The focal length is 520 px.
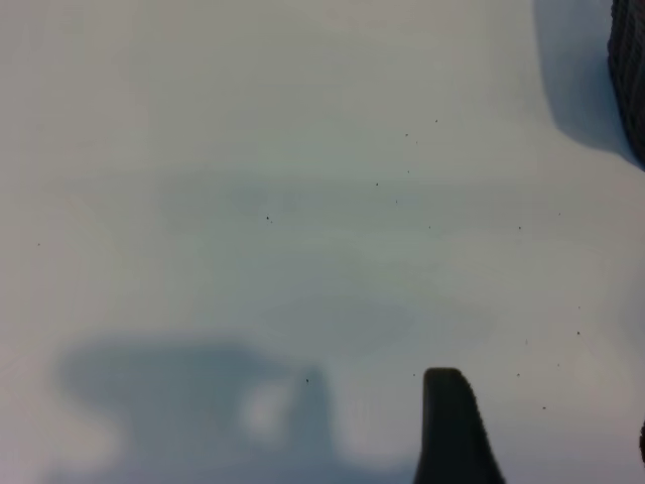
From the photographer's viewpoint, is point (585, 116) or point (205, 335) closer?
point (205, 335)

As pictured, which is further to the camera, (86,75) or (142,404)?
(86,75)

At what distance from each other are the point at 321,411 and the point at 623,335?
0.19 metres

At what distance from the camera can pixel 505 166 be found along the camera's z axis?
384 millimetres

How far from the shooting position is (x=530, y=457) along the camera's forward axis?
11.29 inches

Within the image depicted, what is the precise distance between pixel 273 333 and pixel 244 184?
0.11 m

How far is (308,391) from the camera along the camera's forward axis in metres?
0.30

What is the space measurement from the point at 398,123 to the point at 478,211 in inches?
3.63

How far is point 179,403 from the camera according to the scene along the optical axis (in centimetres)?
29.1

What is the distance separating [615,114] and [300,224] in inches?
10.53

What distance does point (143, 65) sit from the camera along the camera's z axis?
415mm

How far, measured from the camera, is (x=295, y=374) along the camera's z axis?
0.30 meters

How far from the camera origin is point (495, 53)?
44.5cm

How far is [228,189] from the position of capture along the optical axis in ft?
1.19

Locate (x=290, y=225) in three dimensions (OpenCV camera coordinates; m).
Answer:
(-0.026, -0.002, 0.350)

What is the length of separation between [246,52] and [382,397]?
291 millimetres

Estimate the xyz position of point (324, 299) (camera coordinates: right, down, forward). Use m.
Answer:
(-0.003, 0.045, 0.325)

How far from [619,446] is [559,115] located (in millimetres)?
243

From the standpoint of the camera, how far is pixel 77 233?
0.34 meters

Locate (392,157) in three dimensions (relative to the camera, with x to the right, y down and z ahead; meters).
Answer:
(0.047, -0.052, 0.383)

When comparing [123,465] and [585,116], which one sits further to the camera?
[585,116]
